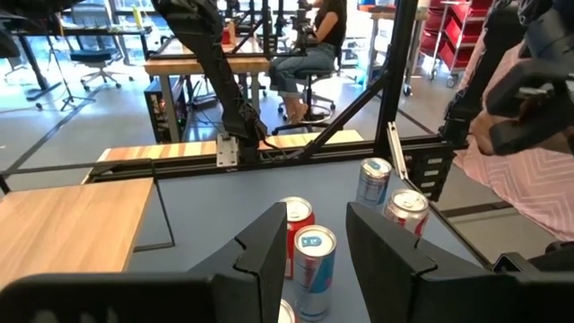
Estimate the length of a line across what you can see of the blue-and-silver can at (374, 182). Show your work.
Real size: about 5.0 cm
Opposite edges: (359, 179), (387, 185)
Apparent size = sqrt((387 - 359)^2 + (185 - 179)^2) = 29 px
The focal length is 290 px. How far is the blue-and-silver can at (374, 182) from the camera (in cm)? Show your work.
Depth = focal length * real size / apparent size = 290 * 5.0 / 29 = 50.0 cm
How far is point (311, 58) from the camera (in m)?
2.33
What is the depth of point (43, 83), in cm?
361.3
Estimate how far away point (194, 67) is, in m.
1.82
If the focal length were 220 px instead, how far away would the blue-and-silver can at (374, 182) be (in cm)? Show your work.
Depth = focal length * real size / apparent size = 220 * 5.0 / 29 = 37.9 cm
